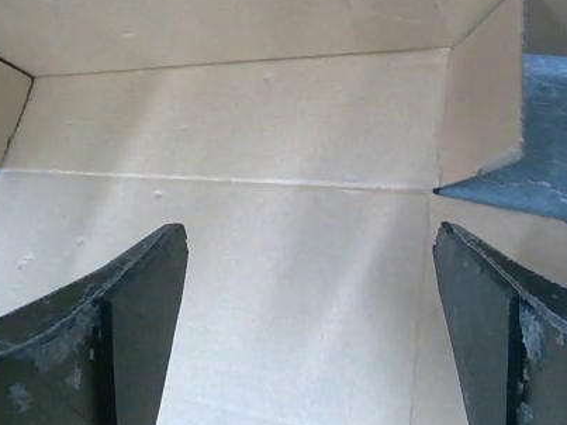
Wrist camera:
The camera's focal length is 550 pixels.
Prompt: In this photo, does the spot at (556, 422) lie less than 0.04 m from the point the shot was taken from? Yes or no?
Response: no

Prompt: Can you tell me whether the spot at (324, 282) or the spot at (508, 89) is closer to the camera? Reply in plain English.
Response: Pretty sure it's the spot at (508, 89).

Prompt: Which is closer to where the photo was taken from, the spot at (535, 306) or the flat inner panel located at (291, 255)? Reply in plain English.
Response: Pretty sure it's the spot at (535, 306).

Prompt: What is the direct line distance between the flat inner panel located at (291, 255) and the spot at (414, 176)? Use metres. Reply in plain English.
Response: Straight line: 0.062 m.

Prompt: How far does the spot at (556, 422) sit from the spot at (2, 86)? Use metres. Reply in plain English.
Response: Around 0.327 m.

